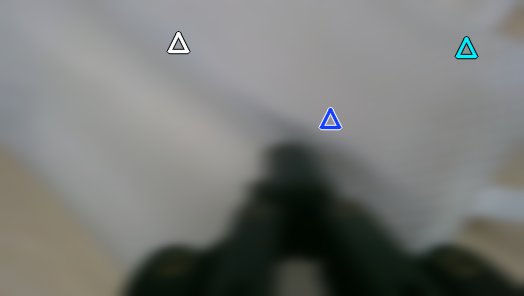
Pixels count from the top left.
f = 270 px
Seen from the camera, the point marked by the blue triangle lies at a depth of 104 mm.
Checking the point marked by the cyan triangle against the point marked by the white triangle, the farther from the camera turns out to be the point marked by the white triangle.
